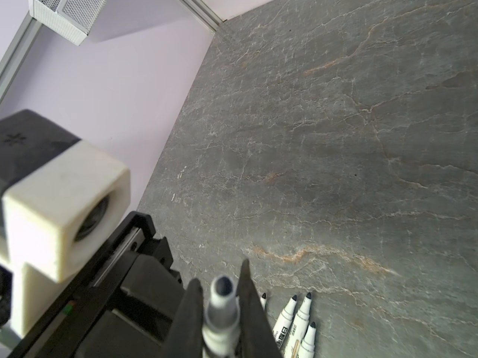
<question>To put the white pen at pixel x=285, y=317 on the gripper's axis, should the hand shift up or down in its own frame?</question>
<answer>Shift down.</answer>
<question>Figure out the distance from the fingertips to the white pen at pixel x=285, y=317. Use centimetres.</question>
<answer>It's 22.8 cm.</answer>
